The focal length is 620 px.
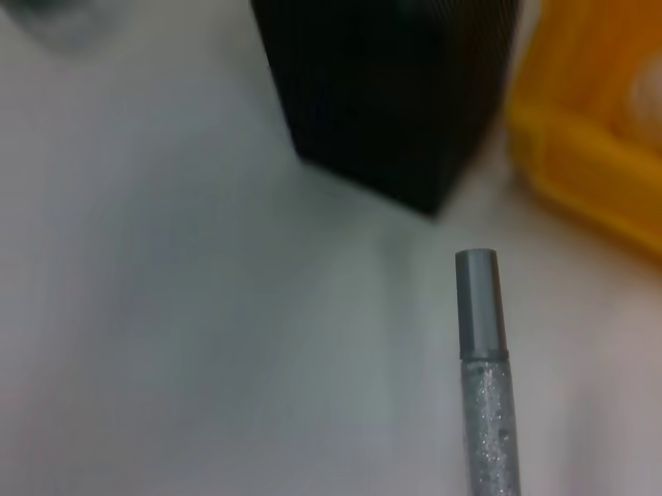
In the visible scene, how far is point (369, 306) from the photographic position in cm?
25.9

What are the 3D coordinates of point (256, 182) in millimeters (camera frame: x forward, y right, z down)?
(290, -38, -31)

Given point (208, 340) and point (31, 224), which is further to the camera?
point (31, 224)

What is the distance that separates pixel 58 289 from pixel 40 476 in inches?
3.09

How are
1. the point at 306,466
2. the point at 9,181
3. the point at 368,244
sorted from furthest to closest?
1. the point at 9,181
2. the point at 368,244
3. the point at 306,466

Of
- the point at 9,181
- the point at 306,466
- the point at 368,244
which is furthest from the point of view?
the point at 9,181

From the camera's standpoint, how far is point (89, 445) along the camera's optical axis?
0.248 metres

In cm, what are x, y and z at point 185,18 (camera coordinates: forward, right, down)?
(34.0, -8.2, -12.5)

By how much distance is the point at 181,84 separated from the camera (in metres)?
0.319

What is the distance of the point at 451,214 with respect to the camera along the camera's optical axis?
0.272 m

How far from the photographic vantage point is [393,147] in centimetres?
23.5

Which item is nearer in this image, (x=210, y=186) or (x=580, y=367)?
(x=580, y=367)

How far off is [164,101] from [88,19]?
0.252 ft

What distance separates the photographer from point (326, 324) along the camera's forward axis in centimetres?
25.7

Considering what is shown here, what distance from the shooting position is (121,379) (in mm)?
258

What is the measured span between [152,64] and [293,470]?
0.707ft

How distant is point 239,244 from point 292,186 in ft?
0.119

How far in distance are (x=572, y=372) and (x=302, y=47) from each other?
6.09 inches

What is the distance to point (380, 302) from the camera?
25.9cm

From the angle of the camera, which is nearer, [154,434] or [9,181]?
[154,434]

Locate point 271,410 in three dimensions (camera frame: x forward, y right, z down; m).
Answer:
(0.245, -0.026, 0.063)

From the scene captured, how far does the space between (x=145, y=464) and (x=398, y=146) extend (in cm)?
15.5

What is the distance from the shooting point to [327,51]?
8.08 inches
